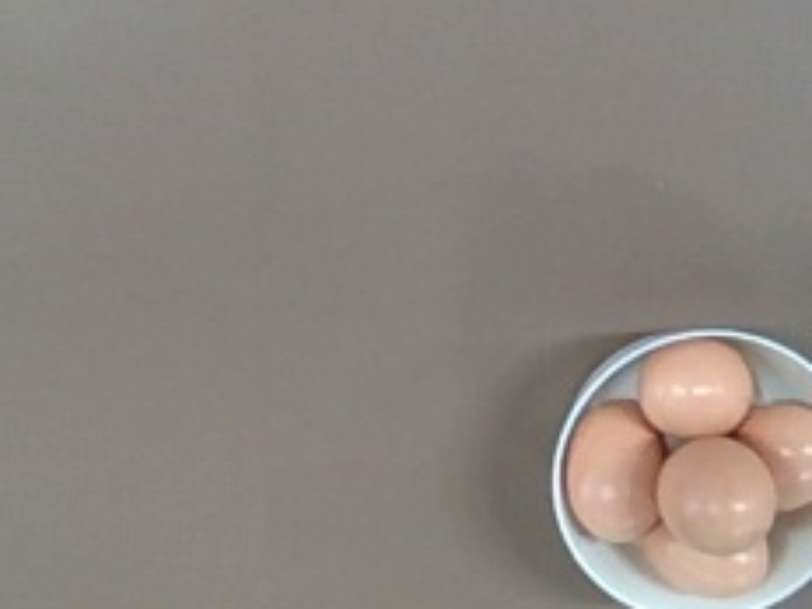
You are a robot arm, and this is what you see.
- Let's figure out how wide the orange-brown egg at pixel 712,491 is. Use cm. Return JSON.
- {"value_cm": 4.3}
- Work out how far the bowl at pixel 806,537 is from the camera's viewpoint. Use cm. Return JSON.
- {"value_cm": 52.9}
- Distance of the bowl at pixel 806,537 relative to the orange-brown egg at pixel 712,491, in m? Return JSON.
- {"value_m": 0.065}
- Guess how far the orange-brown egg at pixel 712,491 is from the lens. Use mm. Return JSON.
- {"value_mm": 492}
